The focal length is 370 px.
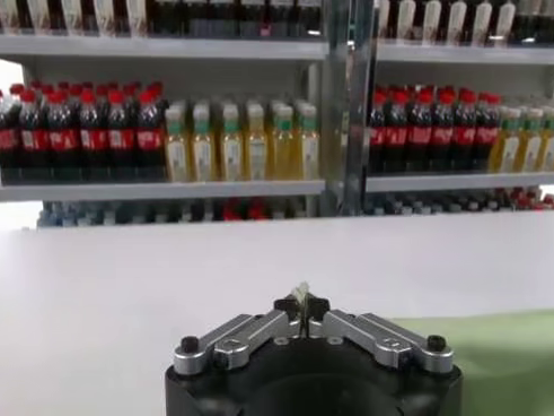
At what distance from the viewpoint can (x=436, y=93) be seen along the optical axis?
1.18 m

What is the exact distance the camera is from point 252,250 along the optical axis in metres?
0.48

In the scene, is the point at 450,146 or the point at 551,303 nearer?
the point at 551,303

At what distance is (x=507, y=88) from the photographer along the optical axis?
1.44m

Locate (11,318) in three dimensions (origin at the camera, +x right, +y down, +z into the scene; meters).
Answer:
(-0.246, 0.102, 0.341)

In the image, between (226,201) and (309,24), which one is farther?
(226,201)

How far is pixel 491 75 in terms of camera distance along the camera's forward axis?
1.40 m

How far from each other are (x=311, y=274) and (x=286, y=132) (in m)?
0.66

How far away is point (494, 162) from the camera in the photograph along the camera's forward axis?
3.752 feet

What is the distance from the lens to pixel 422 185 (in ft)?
3.58

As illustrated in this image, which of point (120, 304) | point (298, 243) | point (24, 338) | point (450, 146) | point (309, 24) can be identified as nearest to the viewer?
point (24, 338)

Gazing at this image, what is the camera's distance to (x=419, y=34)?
40.48 inches

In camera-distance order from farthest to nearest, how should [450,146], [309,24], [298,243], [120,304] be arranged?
[450,146] → [309,24] → [298,243] → [120,304]

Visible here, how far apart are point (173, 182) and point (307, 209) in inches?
17.82

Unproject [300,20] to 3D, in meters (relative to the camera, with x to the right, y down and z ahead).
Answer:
(0.062, -0.490, 0.982)

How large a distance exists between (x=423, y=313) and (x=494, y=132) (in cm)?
94.7

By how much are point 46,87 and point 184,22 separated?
45.4 centimetres

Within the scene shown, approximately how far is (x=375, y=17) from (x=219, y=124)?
1.538ft

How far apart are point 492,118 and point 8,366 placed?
1221mm

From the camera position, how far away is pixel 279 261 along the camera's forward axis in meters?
0.45

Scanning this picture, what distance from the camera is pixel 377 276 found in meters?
0.42

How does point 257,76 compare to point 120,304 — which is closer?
point 120,304

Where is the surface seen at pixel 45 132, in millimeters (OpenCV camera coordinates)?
(-582, -188, 934)
